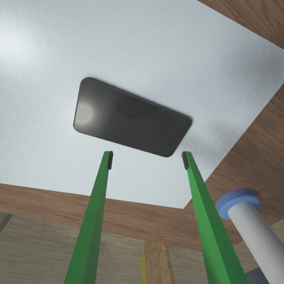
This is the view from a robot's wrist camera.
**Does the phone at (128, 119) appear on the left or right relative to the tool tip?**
Pretty sure it's left.

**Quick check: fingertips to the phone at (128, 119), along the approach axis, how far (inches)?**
About 2.7 inches.

